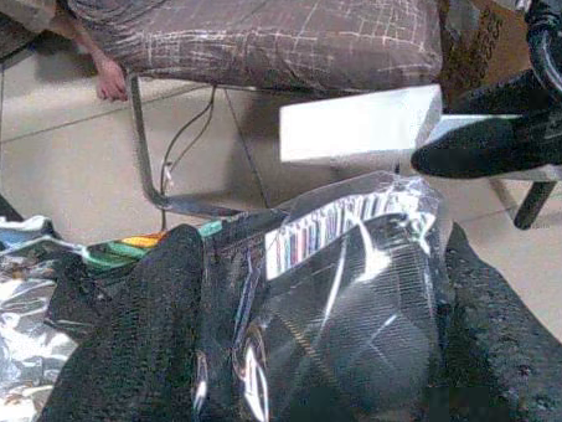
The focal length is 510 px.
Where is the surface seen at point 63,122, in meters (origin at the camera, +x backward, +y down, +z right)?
(-1.120, -0.201, -0.493)

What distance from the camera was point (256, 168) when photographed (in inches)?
40.71

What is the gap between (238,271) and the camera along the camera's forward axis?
0.297 feet

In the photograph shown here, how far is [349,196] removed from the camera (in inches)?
3.46

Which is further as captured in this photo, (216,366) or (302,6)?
(302,6)

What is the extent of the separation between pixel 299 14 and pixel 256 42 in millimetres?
70

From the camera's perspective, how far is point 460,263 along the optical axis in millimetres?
80

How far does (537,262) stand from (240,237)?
0.93 metres

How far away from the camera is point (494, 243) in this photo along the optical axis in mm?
926

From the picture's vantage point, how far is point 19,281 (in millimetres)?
107

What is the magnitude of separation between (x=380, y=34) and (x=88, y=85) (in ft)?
2.68

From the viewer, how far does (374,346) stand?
7.6cm

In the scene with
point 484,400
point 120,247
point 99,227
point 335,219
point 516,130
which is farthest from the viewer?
point 99,227

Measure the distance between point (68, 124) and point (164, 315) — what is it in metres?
1.16

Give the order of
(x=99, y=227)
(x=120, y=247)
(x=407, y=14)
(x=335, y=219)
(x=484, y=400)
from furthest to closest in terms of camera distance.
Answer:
(x=99, y=227)
(x=407, y=14)
(x=120, y=247)
(x=335, y=219)
(x=484, y=400)

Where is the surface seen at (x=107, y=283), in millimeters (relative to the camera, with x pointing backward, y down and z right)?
(-110, 16, -38)

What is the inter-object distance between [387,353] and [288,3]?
2.126ft

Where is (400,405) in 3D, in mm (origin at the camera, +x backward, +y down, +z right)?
(-76, 29, 18)

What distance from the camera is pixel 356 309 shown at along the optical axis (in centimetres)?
7.8

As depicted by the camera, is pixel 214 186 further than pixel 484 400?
Yes

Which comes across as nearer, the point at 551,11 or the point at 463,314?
the point at 463,314

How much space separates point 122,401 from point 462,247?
5.7cm

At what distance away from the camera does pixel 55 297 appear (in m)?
0.10
